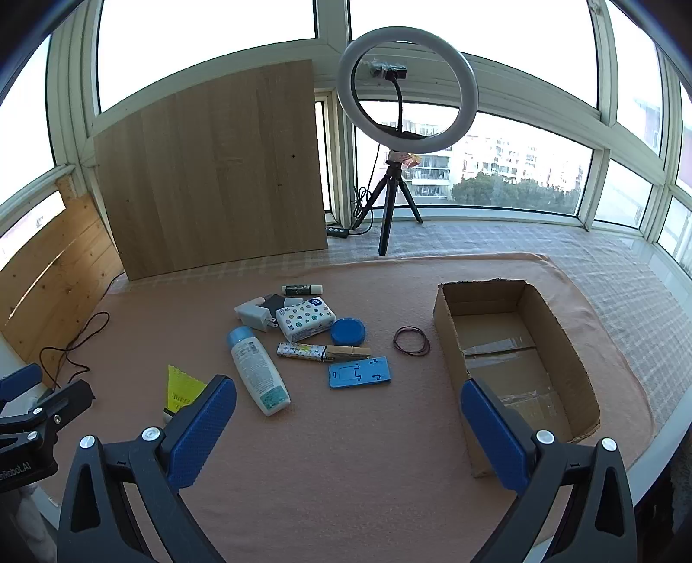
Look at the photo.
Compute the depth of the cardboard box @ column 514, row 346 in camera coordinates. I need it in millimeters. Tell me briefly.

Estimated at 339 millimetres.

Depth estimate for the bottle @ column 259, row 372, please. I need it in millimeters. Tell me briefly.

Approximately 316 millimetres.

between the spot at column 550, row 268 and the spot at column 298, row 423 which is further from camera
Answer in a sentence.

I'd go with the spot at column 550, row 268.

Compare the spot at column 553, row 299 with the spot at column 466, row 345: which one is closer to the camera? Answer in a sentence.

I'd say the spot at column 466, row 345.

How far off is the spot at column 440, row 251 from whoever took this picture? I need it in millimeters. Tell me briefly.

Estimated at 546 millimetres.

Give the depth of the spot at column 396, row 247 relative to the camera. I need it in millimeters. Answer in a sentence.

It's roughly 561 millimetres from the lens.

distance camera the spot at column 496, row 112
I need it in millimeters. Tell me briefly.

477 millimetres from the camera.

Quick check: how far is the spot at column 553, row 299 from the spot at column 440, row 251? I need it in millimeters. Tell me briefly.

About 267 millimetres.

